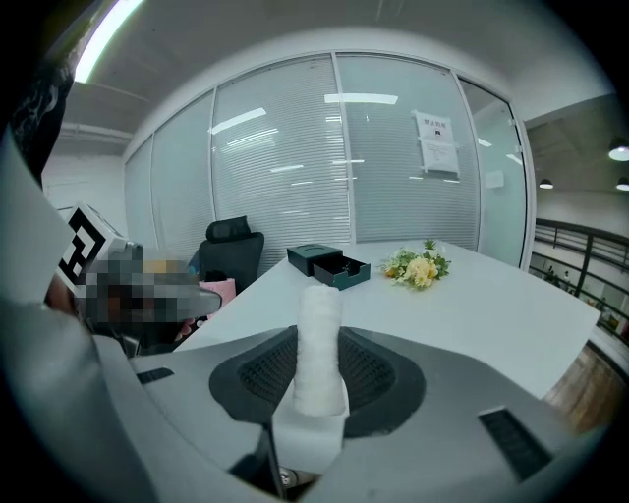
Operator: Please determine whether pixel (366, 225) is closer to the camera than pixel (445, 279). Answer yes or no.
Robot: no
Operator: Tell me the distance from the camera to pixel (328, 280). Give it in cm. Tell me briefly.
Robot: Somewhere near 40.7 centimeters.
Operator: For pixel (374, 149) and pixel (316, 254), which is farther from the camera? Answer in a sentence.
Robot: I'd go with pixel (374, 149).
